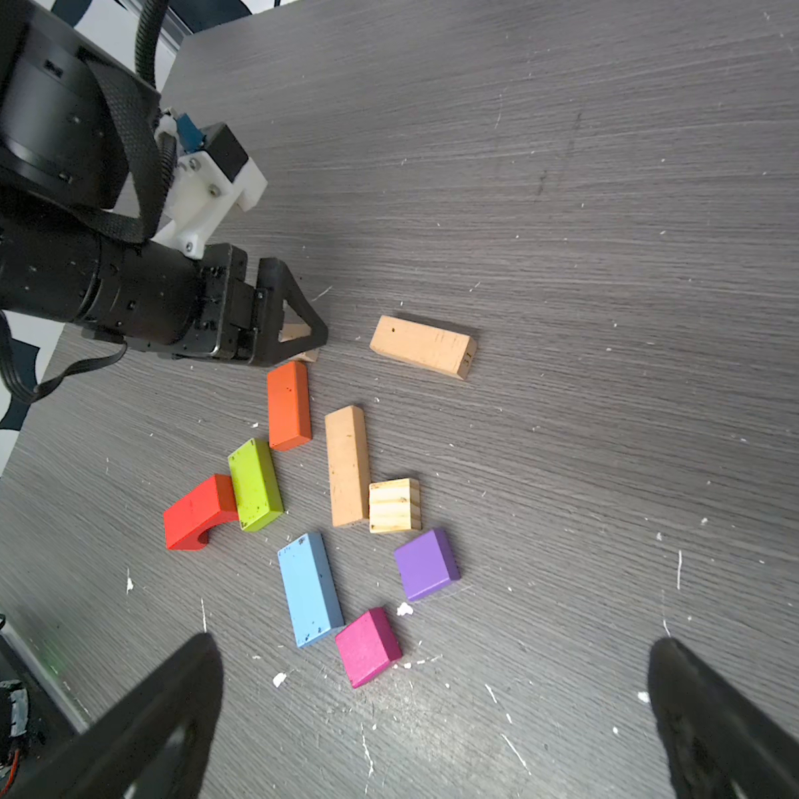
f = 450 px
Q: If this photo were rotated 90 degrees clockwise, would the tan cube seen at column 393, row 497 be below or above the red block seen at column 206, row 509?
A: below
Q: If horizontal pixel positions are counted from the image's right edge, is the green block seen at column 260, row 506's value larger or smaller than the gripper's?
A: larger
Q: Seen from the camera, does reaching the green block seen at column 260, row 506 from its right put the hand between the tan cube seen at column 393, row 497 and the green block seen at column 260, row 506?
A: yes
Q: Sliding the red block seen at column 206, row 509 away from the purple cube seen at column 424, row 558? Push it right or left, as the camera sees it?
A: left
